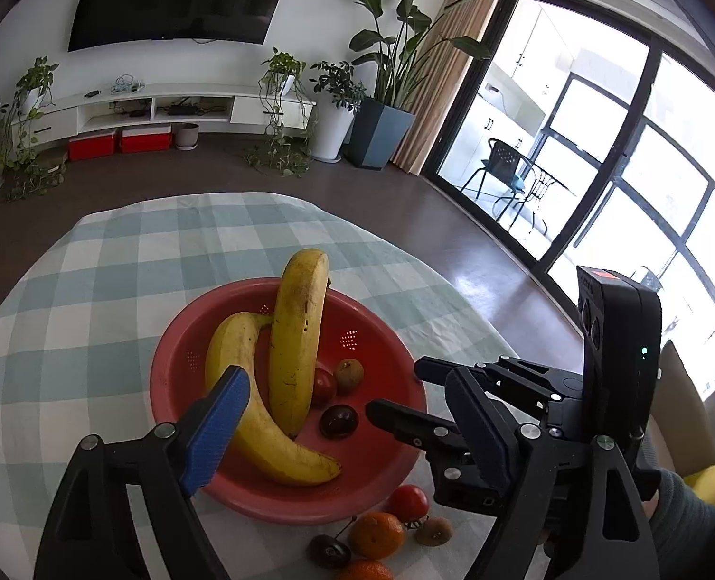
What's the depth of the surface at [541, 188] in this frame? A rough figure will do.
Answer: Roughly 2.60 m.
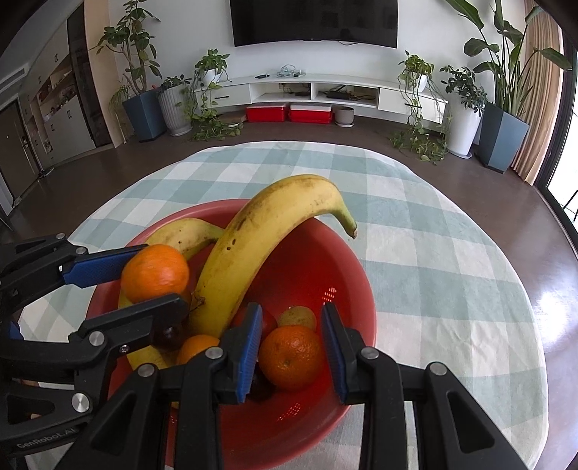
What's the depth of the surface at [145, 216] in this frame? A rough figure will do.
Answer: Roughly 0.28 m.
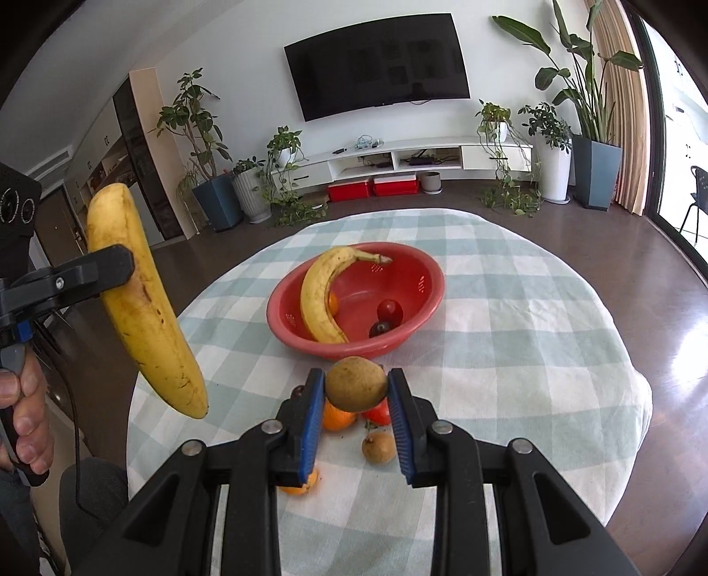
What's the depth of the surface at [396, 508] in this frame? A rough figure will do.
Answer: Roughly 0.16 m.
